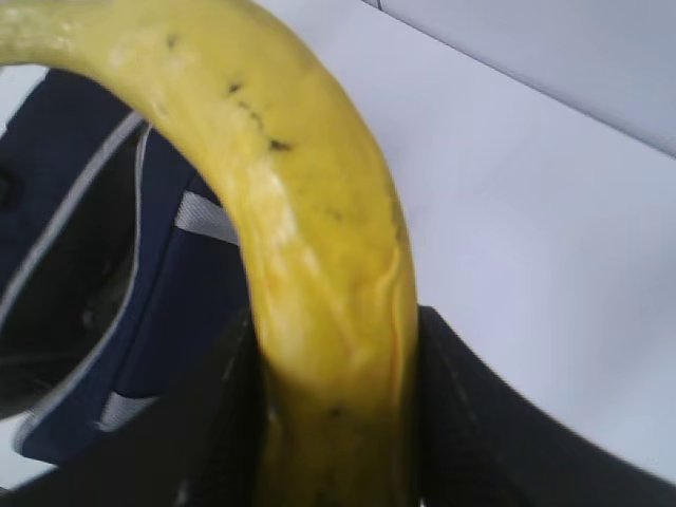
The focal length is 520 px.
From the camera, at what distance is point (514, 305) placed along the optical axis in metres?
0.393

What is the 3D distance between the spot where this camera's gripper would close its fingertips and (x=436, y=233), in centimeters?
32.0

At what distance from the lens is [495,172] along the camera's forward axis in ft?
1.427

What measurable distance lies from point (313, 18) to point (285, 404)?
1.787ft

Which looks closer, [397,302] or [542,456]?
[542,456]

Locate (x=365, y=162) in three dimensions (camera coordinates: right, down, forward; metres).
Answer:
(0.005, -0.013, 0.096)

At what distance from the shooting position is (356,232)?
9.3 centimetres

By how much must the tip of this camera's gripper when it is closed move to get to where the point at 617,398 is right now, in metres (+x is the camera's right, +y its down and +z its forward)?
(0.187, 0.085, 0.230)

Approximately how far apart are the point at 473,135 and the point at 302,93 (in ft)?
1.265

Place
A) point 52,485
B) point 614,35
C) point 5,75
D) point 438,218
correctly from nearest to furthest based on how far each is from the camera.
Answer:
point 52,485 → point 614,35 → point 438,218 → point 5,75

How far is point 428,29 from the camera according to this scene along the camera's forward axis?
1.688 feet

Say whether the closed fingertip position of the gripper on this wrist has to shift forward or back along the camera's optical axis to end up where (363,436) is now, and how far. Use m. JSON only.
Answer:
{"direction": "back", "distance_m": 0.030}

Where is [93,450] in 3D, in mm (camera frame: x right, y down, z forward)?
(-32, 28, 68)

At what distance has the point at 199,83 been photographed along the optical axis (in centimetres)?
9.4

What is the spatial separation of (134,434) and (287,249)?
0.121 ft

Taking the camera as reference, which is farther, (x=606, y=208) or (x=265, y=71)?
(x=606, y=208)

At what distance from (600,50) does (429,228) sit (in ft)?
0.589

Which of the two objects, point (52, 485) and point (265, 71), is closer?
point (52, 485)

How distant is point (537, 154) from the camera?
1.412ft

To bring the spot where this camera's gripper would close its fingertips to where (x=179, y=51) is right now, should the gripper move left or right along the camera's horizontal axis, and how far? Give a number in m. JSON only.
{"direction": "left", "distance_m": 0.028}

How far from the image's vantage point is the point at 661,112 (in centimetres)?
38.7

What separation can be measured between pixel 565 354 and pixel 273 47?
34.7 centimetres

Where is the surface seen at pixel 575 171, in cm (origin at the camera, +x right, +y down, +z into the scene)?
(18.7, -5.0, 41.6)

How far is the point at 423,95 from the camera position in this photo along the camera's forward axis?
0.490 metres

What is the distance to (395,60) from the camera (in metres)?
0.515

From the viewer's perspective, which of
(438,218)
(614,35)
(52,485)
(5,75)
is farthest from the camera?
(5,75)

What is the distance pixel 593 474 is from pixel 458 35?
0.485 meters
